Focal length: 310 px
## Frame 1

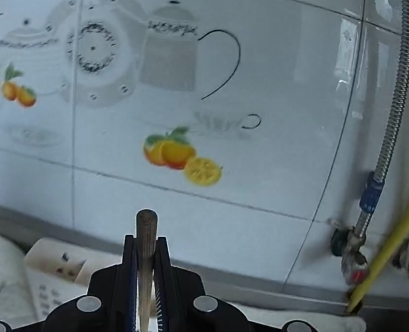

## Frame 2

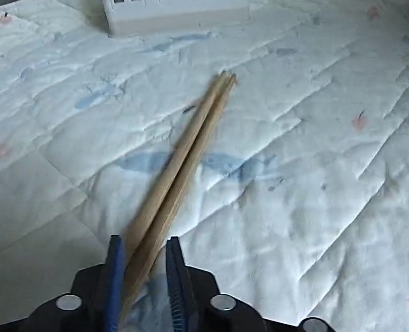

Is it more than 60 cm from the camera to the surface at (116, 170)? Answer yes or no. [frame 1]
No.

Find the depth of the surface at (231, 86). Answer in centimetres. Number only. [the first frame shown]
33.3

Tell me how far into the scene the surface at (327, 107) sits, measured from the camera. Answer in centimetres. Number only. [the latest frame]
22.8

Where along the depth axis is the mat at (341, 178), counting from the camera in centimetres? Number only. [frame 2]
17.6

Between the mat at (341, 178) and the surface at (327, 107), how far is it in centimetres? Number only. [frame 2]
7.6

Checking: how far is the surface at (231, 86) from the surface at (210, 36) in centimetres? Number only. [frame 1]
6.0

